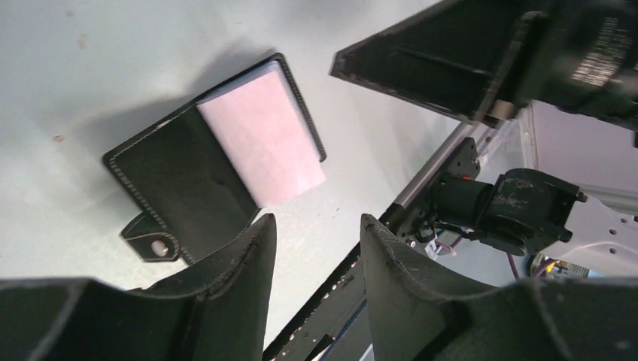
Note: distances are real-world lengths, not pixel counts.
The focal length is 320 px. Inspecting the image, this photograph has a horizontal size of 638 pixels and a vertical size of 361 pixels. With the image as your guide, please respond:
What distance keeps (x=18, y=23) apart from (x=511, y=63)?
0.251m

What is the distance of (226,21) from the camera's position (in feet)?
0.774

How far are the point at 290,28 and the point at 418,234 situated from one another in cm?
29.2

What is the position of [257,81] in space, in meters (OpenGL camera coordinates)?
(-0.043, 0.069, -0.221)

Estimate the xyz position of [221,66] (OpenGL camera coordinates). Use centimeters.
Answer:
(-7.4, 8.6, -23.9)

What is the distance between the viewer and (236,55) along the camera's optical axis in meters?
0.245

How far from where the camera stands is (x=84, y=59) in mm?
190

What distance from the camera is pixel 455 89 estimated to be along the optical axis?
0.156 m

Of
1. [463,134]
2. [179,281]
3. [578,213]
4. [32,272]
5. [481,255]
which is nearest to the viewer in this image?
[179,281]

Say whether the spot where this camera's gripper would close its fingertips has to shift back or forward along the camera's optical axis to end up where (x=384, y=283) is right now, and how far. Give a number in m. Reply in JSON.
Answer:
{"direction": "back", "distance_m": 0.062}

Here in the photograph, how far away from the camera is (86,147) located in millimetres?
198

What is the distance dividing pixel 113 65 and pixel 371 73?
159 mm

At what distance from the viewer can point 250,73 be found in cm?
24.5

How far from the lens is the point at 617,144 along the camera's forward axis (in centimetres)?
54.1

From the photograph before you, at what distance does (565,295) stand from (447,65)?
145mm

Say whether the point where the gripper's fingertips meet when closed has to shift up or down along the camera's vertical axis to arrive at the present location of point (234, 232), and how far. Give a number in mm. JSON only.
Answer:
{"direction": "down", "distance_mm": 21}

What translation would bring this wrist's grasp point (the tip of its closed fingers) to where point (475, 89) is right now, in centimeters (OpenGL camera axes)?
(7.5, 6.2, -0.3)

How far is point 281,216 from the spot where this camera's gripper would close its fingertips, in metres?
0.153

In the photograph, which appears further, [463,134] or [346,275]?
[463,134]

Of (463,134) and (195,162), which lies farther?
(463,134)

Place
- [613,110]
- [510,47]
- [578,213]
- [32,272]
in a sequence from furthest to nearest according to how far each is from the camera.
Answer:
[578,213], [32,272], [613,110], [510,47]

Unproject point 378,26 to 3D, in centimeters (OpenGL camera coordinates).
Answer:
(5.9, 15.9, -32.9)

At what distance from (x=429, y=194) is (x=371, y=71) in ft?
0.946

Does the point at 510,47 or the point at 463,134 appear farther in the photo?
the point at 463,134

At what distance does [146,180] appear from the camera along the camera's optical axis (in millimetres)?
206

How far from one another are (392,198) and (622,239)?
0.220 m

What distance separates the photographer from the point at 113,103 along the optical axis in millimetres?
202
